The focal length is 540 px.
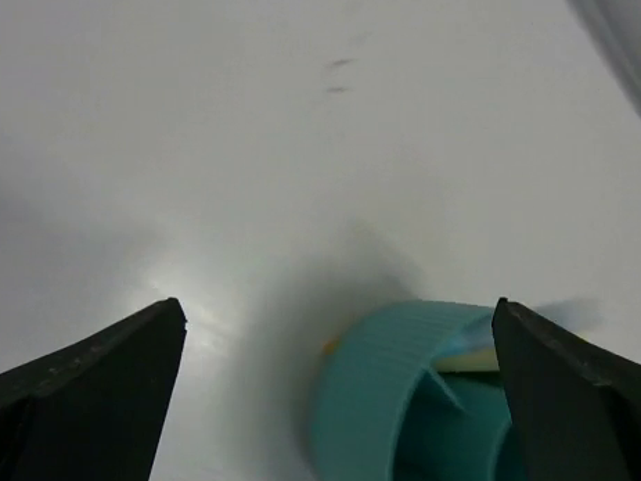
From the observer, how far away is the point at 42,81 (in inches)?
10.20

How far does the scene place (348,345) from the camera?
315 millimetres

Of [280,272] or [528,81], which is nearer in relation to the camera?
[280,272]

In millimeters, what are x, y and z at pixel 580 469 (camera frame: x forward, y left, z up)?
(90, -45, -40)

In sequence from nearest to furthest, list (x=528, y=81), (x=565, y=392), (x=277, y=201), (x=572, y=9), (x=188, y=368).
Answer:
(x=565, y=392), (x=188, y=368), (x=277, y=201), (x=528, y=81), (x=572, y=9)

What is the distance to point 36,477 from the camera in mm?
85

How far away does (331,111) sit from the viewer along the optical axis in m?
0.343

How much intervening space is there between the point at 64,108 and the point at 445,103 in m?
0.253

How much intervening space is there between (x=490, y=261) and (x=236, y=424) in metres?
0.232

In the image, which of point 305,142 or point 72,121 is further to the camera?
point 305,142

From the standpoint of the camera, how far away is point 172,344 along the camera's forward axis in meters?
0.145

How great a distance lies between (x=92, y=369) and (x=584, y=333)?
0.491 metres

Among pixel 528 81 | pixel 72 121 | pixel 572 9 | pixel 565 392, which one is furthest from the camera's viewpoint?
pixel 572 9

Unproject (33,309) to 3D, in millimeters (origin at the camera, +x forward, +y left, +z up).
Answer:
(257, 131, -32)

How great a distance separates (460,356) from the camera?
0.298m

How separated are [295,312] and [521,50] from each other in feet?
0.968

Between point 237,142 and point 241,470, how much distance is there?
0.610ft

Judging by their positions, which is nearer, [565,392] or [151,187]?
[565,392]

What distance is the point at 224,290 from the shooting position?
1.003ft

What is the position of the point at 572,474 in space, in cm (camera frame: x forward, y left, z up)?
(9.4, -4.6, -4.2)

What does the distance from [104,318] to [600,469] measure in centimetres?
24.3

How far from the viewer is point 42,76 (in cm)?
25.9

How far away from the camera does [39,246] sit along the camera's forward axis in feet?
0.848
